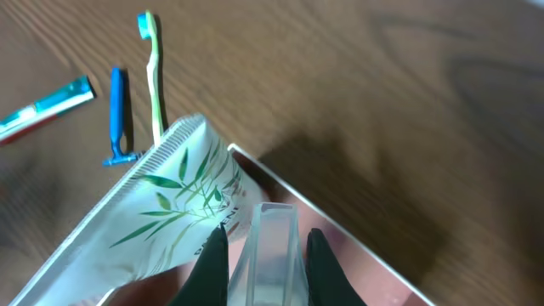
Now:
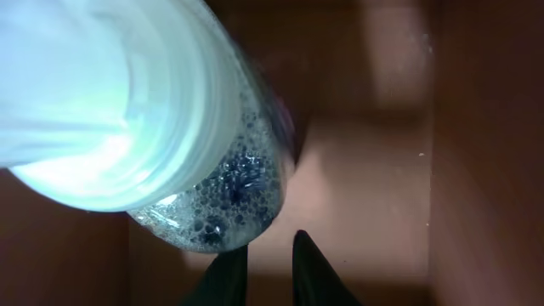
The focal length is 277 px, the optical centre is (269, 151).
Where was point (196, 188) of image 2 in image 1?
out of view
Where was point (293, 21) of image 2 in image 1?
[335, 190]
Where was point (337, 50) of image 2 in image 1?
[359, 214]
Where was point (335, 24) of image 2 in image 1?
[360, 198]
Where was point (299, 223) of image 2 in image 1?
out of view
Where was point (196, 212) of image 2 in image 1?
out of view
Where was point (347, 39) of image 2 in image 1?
[366, 209]
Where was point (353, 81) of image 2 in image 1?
[366, 235]
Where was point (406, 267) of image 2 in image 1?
out of view
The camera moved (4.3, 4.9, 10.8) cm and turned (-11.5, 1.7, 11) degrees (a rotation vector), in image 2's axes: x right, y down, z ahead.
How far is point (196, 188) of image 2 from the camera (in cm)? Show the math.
Same point in image 1: out of view, so can't triangulate
Estimated depth ≈ 8.2 cm
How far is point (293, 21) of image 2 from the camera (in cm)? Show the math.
Same point in image 1: (335, 190)
Lens distortion: small
Without the rotation = (335, 190) rotated by (11.5, -1.7, -11) degrees = (327, 122)
Shift in y = 122 - 21 = 101 px
Pixels from centre = 122 - 151 = -29 px
Depth = (focal length × move down - pixels from centre × move ahead) / shift = (277 × 4.9 - (-29) × 10.8) / 101 = (1357.3 - (-313.2)) / 101 = 1670.5 / 101 = 16.5 cm
